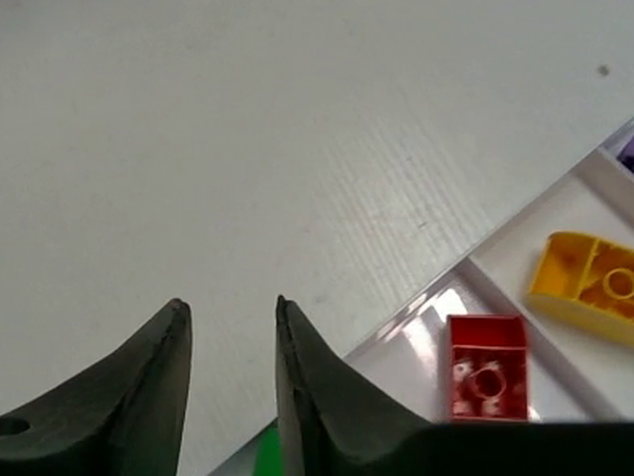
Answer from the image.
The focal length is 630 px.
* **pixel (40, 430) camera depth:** 7.1 centimeters
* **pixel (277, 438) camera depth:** 28.7 centimeters
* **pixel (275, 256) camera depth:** 34.6 centimeters
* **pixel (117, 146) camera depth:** 37.7 centimeters
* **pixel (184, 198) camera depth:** 36.2 centimeters
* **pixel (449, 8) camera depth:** 37.3 centimeters
